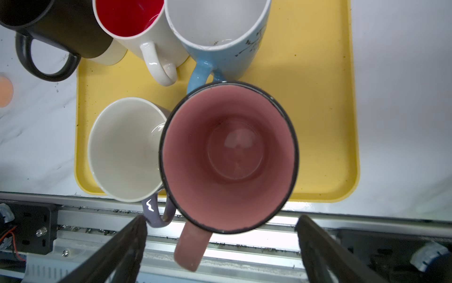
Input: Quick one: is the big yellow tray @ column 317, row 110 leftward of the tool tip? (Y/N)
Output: N
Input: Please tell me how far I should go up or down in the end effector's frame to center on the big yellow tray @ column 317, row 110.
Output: Up: 2.3 centimeters
